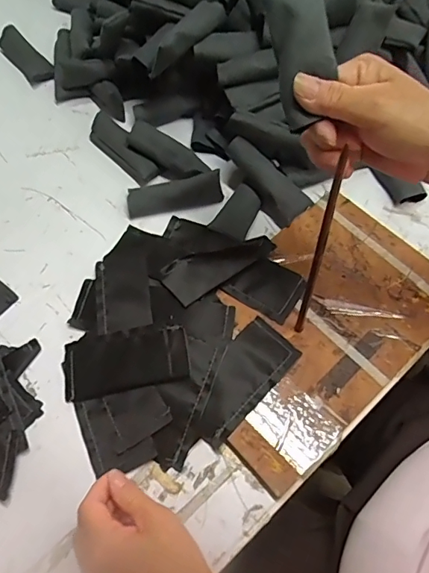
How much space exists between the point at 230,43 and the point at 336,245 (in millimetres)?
248

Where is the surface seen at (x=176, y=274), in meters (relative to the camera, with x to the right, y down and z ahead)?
(-0.038, -0.012, 0.467)

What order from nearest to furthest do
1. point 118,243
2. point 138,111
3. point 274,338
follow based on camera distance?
point 274,338 → point 118,243 → point 138,111

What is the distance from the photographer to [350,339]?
1.452 ft

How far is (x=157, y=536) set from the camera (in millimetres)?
323

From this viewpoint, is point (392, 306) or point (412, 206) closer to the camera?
point (392, 306)

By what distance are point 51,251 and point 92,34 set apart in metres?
0.310

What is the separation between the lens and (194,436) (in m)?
0.405

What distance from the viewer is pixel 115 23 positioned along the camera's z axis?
0.524m

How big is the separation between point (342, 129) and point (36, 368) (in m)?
0.337

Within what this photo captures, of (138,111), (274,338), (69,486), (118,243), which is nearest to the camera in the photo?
(69,486)

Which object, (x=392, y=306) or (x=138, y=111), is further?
(x=138, y=111)

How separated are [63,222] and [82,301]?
0.108 metres

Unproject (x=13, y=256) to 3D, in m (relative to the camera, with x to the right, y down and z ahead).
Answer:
(-0.216, -0.032, 0.501)

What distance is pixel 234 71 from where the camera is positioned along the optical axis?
1.637 ft

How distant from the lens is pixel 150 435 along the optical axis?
0.404 metres

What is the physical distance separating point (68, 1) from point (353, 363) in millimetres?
655

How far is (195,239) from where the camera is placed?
49.5cm

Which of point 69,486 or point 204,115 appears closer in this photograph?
point 69,486

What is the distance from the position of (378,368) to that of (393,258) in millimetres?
122

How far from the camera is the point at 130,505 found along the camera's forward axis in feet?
1.137

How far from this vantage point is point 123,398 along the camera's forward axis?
0.421m

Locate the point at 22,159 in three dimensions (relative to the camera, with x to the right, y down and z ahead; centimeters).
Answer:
(-23.5, -15.6, 57.0)
